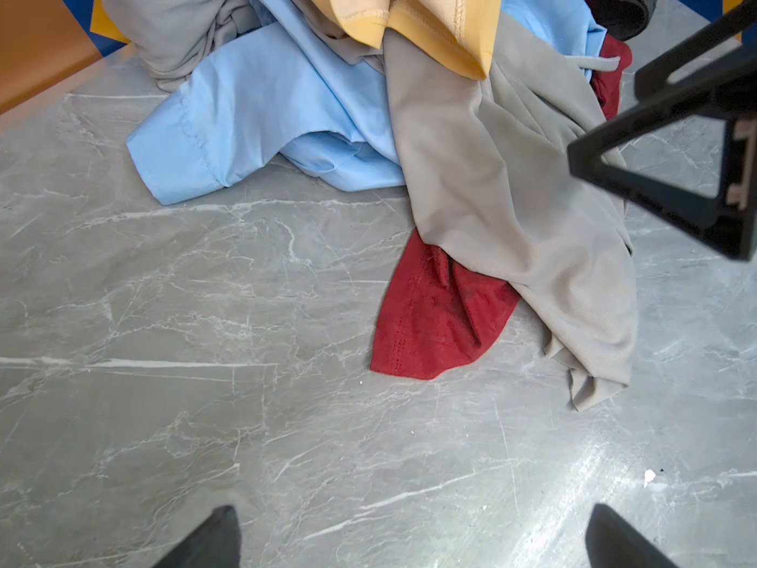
Measure the red cloth seen at (447, 307) to the grey cloth seen at (534, 228), straight line. Roughly is fine. -> about 0.08 meters
What would you say the width of the red cloth seen at (447, 307) is? Roughly is fine. -> about 0.09 meters
Which is closer to the camera if you compare the red cloth seen at (447, 307) and the yellow garment seen at (451, 28)? -> the yellow garment
